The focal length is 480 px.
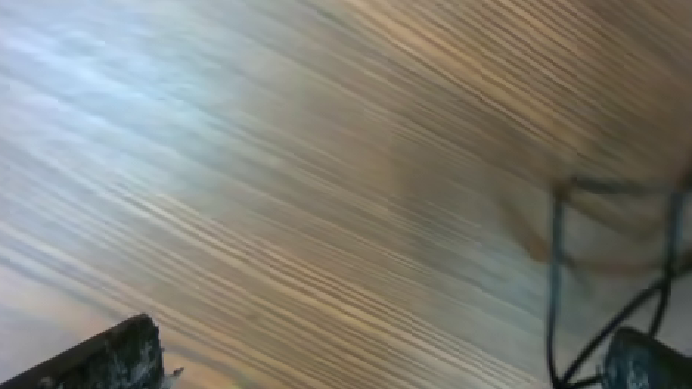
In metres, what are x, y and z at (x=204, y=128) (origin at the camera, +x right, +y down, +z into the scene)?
(-0.061, -0.029, 0.213)

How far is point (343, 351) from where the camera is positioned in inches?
11.32

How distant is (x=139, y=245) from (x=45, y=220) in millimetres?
51

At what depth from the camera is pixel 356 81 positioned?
0.186 metres

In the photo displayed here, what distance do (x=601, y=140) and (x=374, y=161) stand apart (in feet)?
0.304

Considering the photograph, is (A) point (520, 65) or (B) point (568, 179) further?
(B) point (568, 179)

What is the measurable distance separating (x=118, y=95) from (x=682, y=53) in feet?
0.726

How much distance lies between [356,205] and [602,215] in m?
0.110

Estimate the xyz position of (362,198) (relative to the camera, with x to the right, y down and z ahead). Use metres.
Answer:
(0.008, 0.002, 0.219)

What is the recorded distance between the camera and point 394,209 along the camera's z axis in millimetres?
219

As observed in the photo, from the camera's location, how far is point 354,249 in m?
0.238

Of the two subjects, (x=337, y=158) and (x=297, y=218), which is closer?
(x=337, y=158)

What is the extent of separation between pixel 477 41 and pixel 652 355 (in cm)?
12.3

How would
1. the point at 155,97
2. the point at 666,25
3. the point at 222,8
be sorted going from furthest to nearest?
the point at 155,97 > the point at 222,8 > the point at 666,25

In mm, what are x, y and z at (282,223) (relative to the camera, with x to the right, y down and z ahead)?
(-30, 14, 237)

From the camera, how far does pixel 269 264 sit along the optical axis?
255 millimetres

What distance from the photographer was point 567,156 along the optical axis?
0.187 meters

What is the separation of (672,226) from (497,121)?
9.4cm

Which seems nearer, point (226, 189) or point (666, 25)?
point (666, 25)

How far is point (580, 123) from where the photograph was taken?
0.178 m

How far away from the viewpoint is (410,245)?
23.0 centimetres

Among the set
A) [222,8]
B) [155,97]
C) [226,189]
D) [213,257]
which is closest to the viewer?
[222,8]

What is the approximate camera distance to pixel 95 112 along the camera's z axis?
0.218 meters
